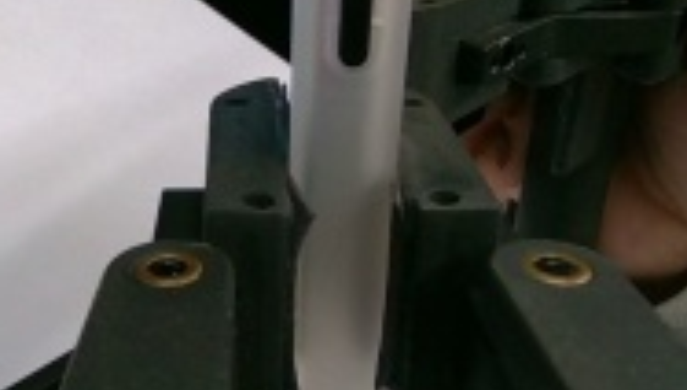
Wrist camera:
| extra camera distance the spot at pixel (38, 196) compared to the spot at pixel (582, 196) | 3.9 inches. |
| extra camera distance the spot at pixel (615, 182) compared to the spot at pixel (328, 34) | 6.9 inches. |
| extra camera distance the spot at pixel (505, 49) compared to the spot at pixel (435, 204) | 2.7 inches. |
| the spot at pixel (615, 34) camera depth | 6.2 inches. |
| estimated 3D distance, the spot at pixel (38, 196) to the spot at pixel (435, 204) | 11.1 inches. |
